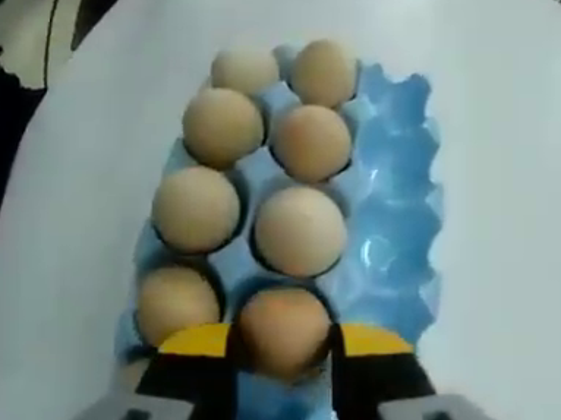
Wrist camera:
- Were the photo reflected across its vertical midline, where would the smooth brown egg seen at (179, 302) end up, left or right?
- Right.
- Cropping away the lower part of the picture bit by bit, which of the smooth brown egg seen at (179, 302) or the tan egg seen at (312, 142) is the last to remain?
- The tan egg.
- Is the tan egg seen at (312, 142)'s center x pixel coordinate greater than the smooth brown egg seen at (179, 302)'s?
- Yes.
